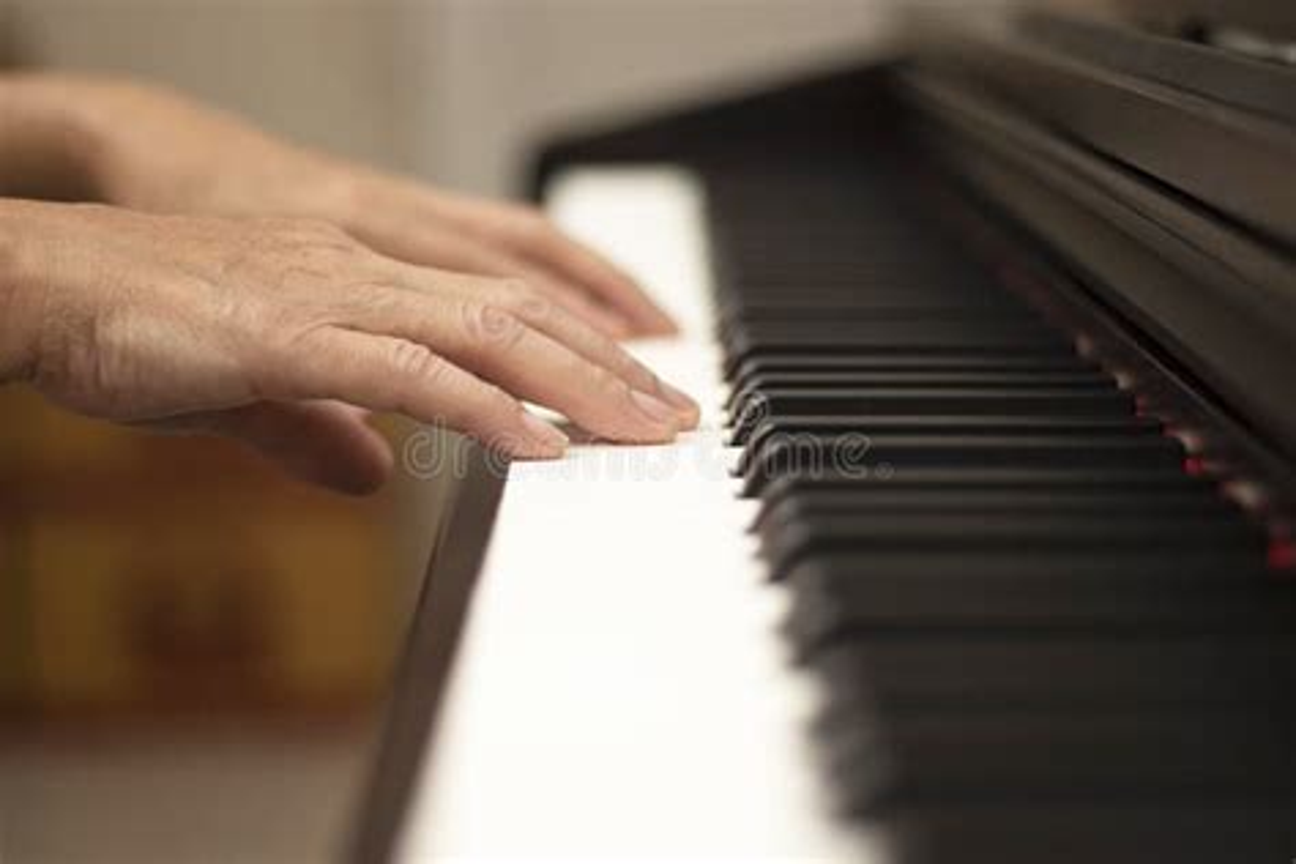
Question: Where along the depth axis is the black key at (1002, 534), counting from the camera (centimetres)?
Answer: 56.2 centimetres

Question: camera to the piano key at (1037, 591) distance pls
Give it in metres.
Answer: 0.538 metres

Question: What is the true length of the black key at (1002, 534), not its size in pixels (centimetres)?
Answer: 8.9 centimetres

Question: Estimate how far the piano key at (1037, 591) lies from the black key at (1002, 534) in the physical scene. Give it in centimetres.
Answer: 2.6 centimetres

